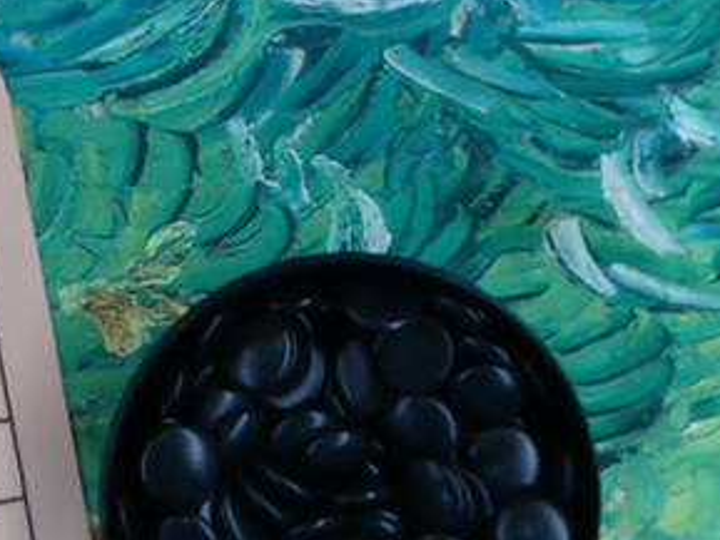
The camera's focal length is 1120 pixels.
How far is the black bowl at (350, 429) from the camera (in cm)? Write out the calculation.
Actual span ~ 12.5 cm
Edges: (119, 407), (590, 452)
Apparent span = sqrt((590 - 119)**2 + (452 - 407)**2) = 473 px
Distance = focal length * actual span / apparent span = 1120 * 12.5 / 473 = 29.6 cm
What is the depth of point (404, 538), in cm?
30.4
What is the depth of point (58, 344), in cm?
33.6
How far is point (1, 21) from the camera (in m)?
0.333
